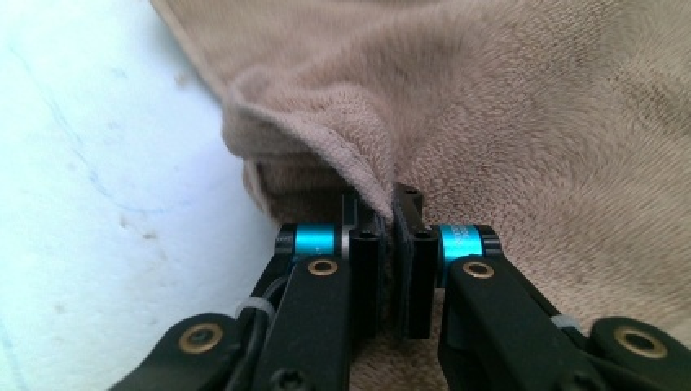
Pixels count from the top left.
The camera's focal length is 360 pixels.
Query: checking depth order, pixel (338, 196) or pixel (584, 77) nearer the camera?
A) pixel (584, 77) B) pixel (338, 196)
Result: B
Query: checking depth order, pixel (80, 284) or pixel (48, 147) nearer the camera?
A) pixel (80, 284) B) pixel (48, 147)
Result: A
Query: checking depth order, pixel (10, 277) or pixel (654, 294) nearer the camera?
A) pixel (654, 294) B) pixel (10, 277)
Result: A
